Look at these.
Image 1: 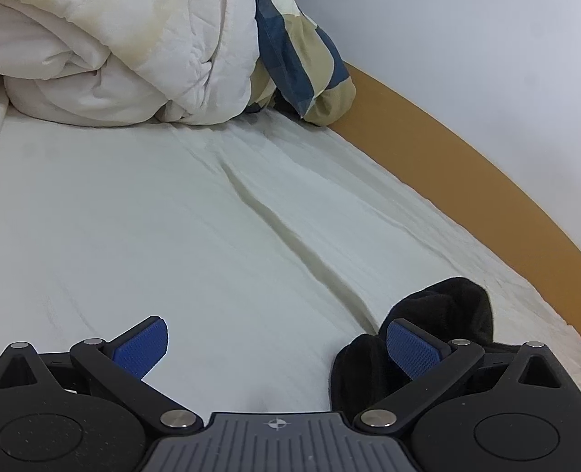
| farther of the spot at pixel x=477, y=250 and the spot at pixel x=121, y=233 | The spot at pixel x=477, y=250. |
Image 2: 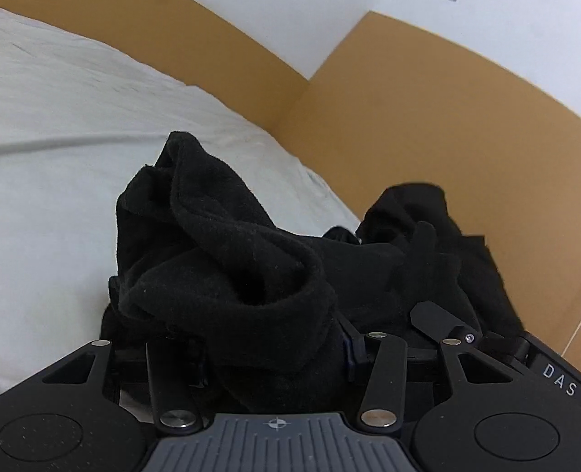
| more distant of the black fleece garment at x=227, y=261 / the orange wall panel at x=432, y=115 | The orange wall panel. |
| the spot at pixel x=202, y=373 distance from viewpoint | 9.3 centimeters. |
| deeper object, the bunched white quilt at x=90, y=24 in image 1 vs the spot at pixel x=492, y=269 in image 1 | The spot at pixel x=492, y=269 in image 1. |
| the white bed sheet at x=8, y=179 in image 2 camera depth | 21.3 centimeters. |
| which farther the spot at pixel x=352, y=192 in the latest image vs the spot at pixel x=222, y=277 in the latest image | The spot at pixel x=352, y=192 in the latest image. |
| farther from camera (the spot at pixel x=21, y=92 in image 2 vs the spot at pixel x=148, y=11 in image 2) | The spot at pixel x=148, y=11 in image 2. |
